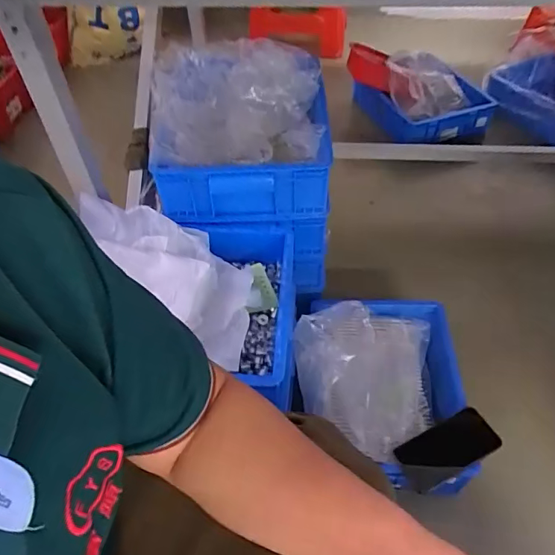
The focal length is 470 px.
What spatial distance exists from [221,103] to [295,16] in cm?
97.9

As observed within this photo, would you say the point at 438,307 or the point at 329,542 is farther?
the point at 438,307

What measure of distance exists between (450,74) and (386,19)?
0.637 m

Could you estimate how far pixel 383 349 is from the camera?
2.810 ft

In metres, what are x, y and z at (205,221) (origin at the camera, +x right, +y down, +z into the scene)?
(-0.124, -0.097, 0.807)

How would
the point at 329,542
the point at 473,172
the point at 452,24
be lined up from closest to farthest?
1. the point at 329,542
2. the point at 473,172
3. the point at 452,24

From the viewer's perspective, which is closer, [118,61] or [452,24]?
[118,61]

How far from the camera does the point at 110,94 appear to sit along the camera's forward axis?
1.712m

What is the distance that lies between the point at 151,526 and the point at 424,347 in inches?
24.51

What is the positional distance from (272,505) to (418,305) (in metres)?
0.657

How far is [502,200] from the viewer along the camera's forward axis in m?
1.324

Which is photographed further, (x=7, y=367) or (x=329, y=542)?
(x=329, y=542)

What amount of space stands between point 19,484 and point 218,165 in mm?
627

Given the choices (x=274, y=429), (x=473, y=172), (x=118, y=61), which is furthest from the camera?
(x=118, y=61)

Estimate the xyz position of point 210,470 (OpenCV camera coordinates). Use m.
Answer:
(-0.049, 0.142, 0.346)

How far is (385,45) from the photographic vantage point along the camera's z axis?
2147 mm

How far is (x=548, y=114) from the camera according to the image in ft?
4.626

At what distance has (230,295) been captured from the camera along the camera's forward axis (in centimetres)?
66.8

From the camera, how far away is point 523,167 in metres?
1.255

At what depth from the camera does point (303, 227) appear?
0.834 metres

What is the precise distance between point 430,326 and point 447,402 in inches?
5.87

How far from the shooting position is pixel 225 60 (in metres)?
0.929

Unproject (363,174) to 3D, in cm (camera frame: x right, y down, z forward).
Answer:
(23.4, -28.1, 127.7)
